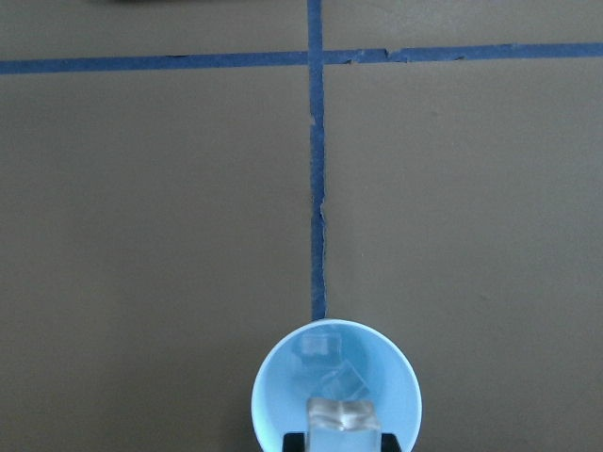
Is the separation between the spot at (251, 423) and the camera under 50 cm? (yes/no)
yes

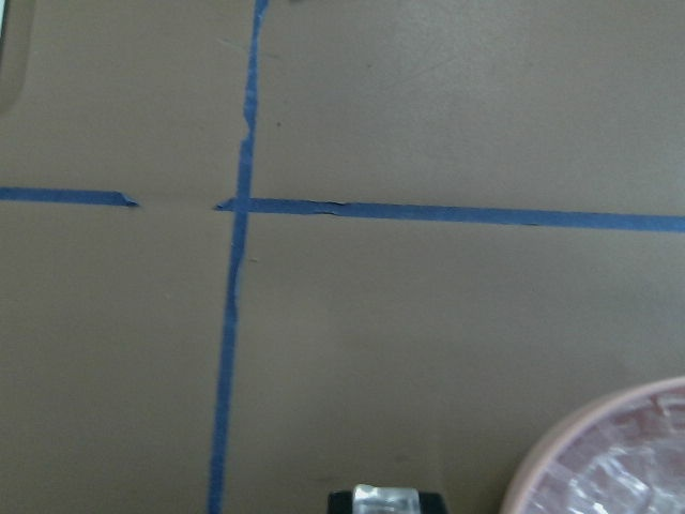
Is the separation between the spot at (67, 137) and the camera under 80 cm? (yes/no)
yes

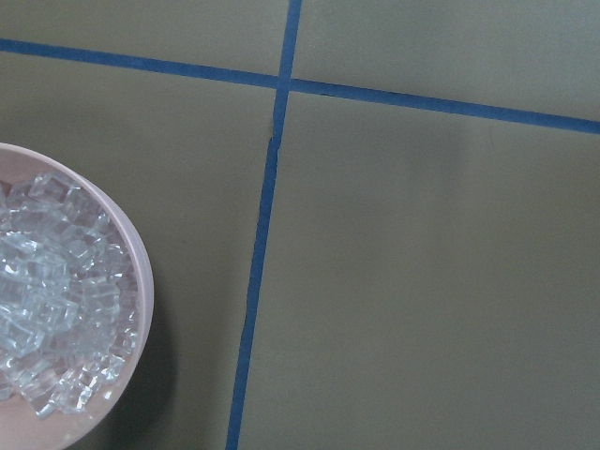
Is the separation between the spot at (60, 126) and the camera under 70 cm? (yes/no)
yes

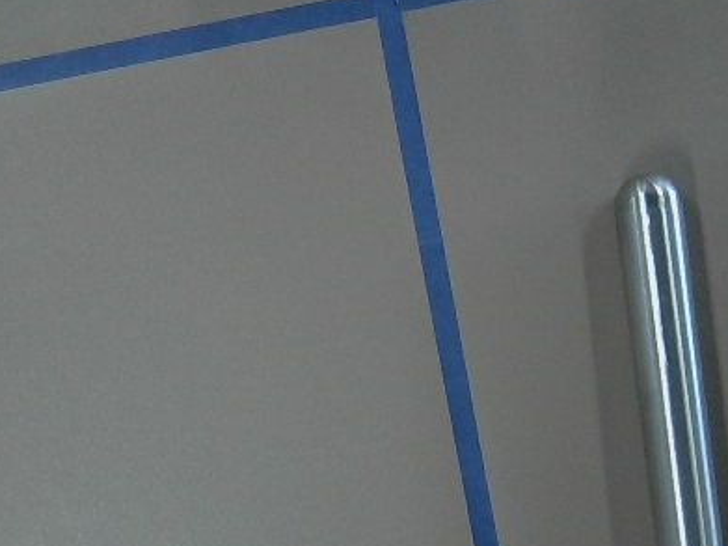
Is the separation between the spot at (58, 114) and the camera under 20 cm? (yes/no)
no

